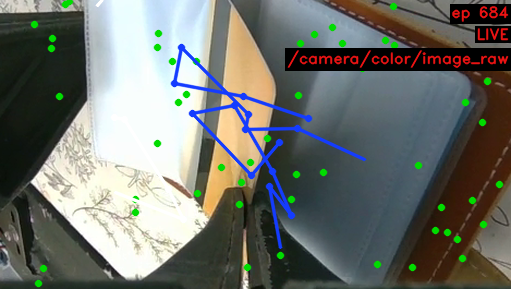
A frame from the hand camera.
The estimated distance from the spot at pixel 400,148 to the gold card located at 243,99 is 4.7 centimetres.
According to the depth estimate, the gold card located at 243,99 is 13.6 centimetres from the camera.
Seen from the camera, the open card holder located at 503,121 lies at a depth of 10.1 centimetres.
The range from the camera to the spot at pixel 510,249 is 11.7 centimetres.
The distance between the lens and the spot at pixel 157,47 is 16.2 centimetres.
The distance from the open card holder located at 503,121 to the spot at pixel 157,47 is 11.0 centimetres.
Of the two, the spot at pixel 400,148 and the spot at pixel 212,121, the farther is the spot at pixel 212,121.
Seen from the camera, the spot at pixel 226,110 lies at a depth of 14.6 centimetres.
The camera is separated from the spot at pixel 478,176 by 10.7 centimetres.
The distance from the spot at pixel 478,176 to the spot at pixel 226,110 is 7.3 centimetres.
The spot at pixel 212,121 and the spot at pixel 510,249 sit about 9.4 centimetres from each other.
